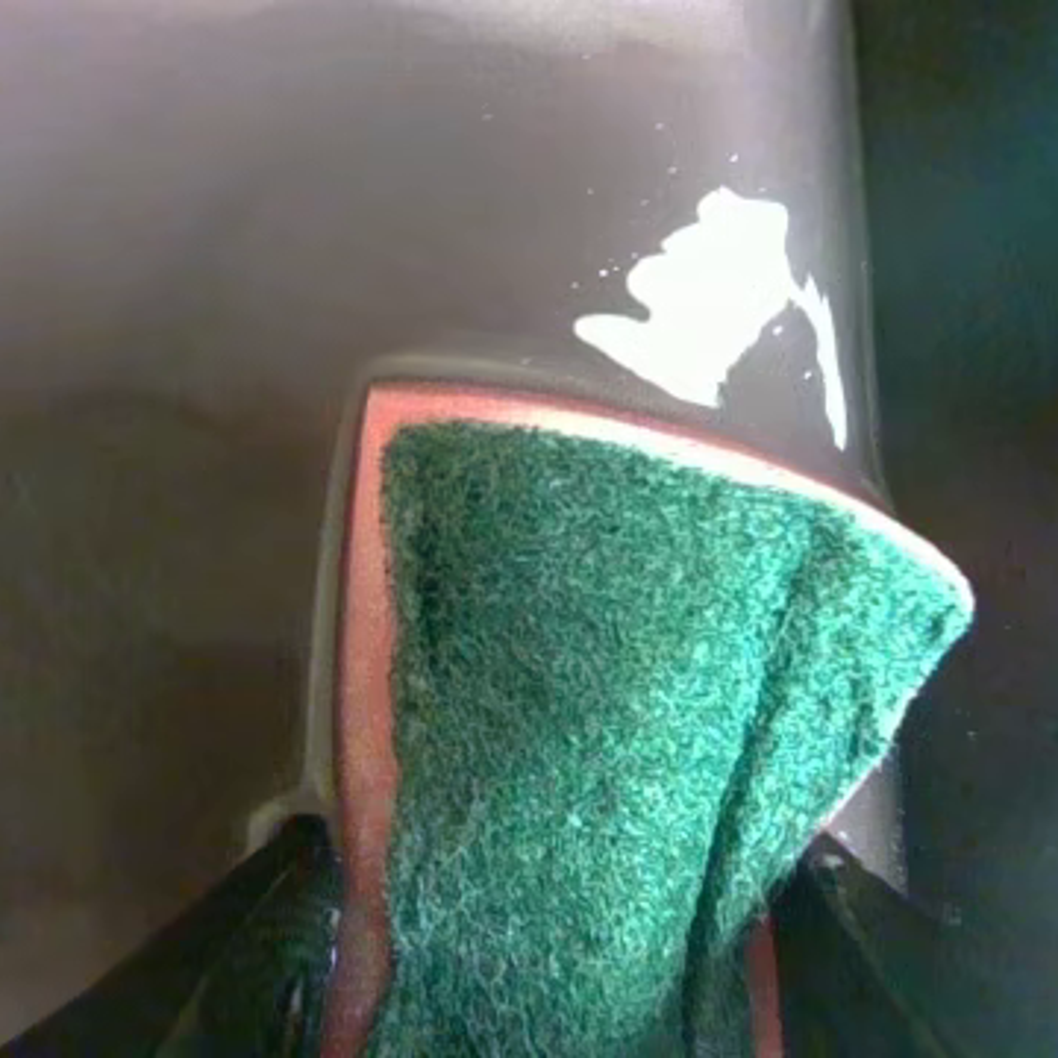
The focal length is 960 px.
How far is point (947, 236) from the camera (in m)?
0.083
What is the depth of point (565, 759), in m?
0.077
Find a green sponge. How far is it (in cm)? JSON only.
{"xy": [677, 636], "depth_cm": 7.5}
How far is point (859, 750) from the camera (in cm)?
7.9
